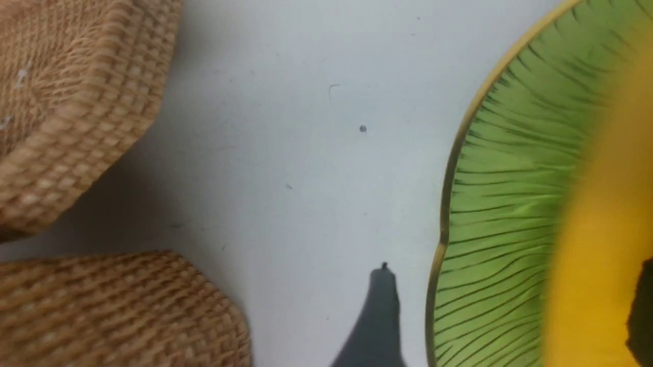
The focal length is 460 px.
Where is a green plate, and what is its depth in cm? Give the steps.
Pixel: (529, 124)
Endpoints: (451, 153), (567, 191)
Span in the image = √((567 − 451)² + (191 − 153)²) = 122 px
Real span ≈ 4.6 cm
Depth = focal length × real span / span in the image = 460 × 4.6 / 122 = 17.3 cm
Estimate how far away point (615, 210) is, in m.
0.172
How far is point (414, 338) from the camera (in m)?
0.207
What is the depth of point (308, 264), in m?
0.230
